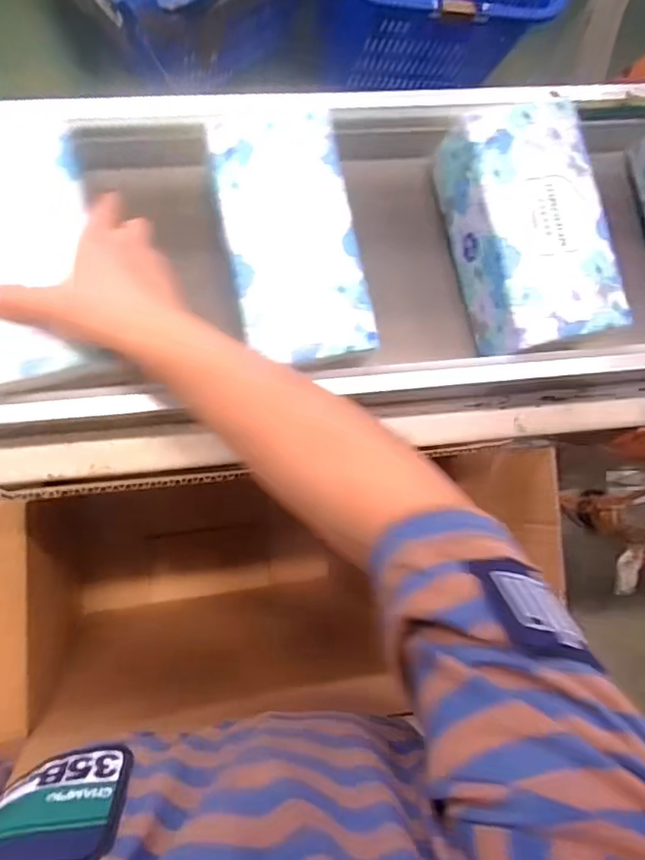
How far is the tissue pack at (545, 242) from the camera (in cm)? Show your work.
Endpoints: (494, 107), (556, 342)
Actual size ~ 18.2 cm
Size in pixels = sqrt((556 - 494)**2 + (342 - 107)**2) = 243 px
Focal length ~ 560 px
Depth = focal length * actual size / size in pixels = 560 * 18.2 / 243 = 41.9 cm
